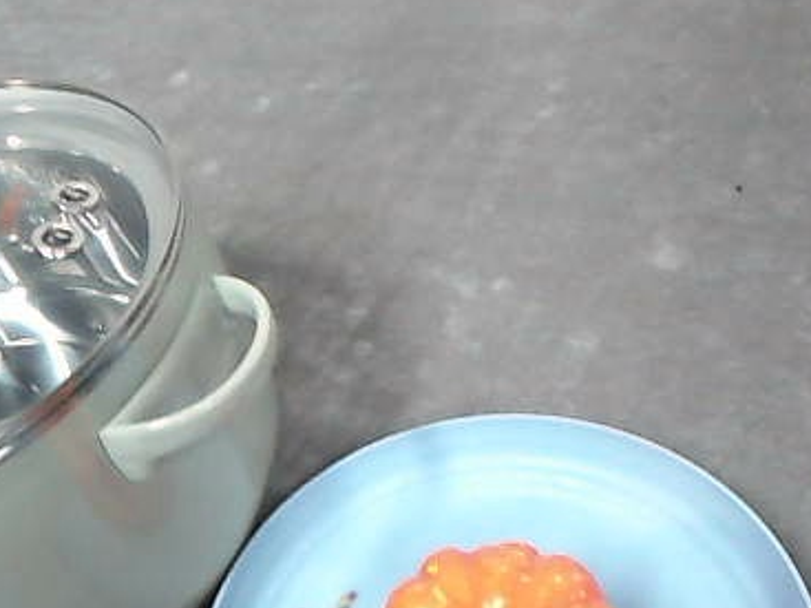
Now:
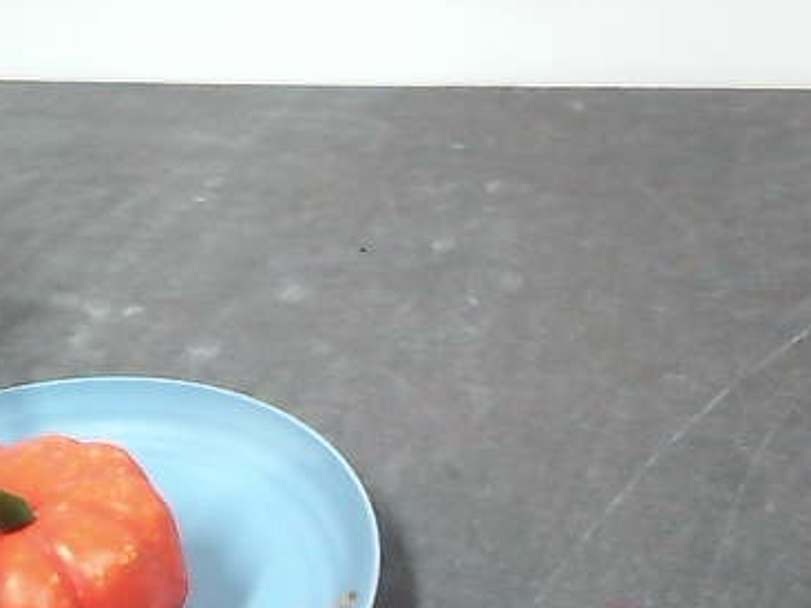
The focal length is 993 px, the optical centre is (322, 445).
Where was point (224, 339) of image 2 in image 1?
[602, 325]
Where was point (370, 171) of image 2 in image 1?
[734, 60]
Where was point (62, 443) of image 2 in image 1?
[523, 558]
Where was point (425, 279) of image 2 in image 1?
out of view
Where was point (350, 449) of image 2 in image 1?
[757, 481]
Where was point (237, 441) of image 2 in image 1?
[647, 485]
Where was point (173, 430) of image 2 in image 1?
[579, 466]
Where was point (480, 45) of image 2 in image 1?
out of view
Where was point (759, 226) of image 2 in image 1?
out of view
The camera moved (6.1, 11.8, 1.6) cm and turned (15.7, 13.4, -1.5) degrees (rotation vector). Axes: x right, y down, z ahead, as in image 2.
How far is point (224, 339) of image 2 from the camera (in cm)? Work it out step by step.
In image 1: (602, 325)
Lens distortion: small
Without the rotation = (602, 325) rotated by (-15.7, -13.4, 1.5) degrees = (362, 604)
Shift in y = 604 - 339 = 265 px
Pixels from centre = 604 - 445 = 159 px
Depth = (focal length * move down - pixels from centre * move ahead) / shift = (993 * 11.8 - 159 * 1.6) / 265 = (11717.4 - 254.4) / 265 = 11463 / 265 = 43.3 cm
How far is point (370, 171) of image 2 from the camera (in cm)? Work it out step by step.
In image 1: (734, 60)
Lens distortion: small
Without the rotation = (734, 60) rotated by (-15.7, -13.4, 1.5) degrees = (470, 371)
Shift in y = 371 - 171 = 200 px
Pixels from centre = 371 - 445 = -74 px
Depth = (focal length * move down - pixels from centre * move ahead) / shift = (993 * 11.8 - (-74) * 1.6) / 200 = (11717.4 - (-118.4)) / 200 = 11835.8 / 200 = 59.2 cm
